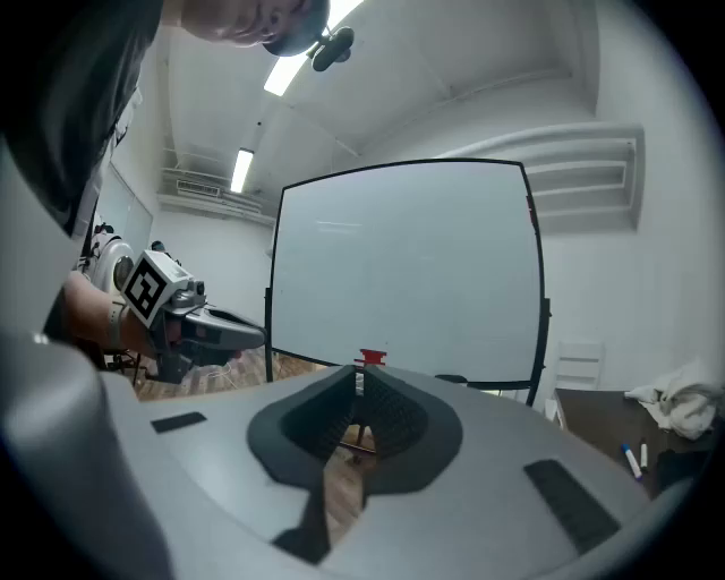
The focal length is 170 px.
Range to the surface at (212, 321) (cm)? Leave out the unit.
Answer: 16
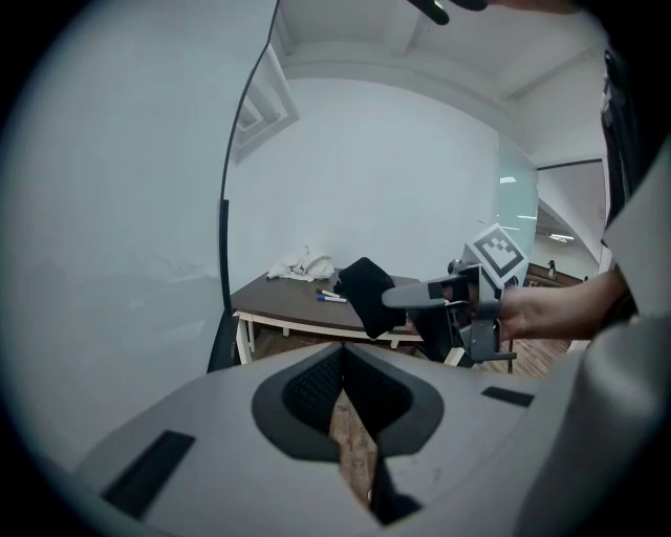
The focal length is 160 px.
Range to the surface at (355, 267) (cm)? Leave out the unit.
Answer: 23
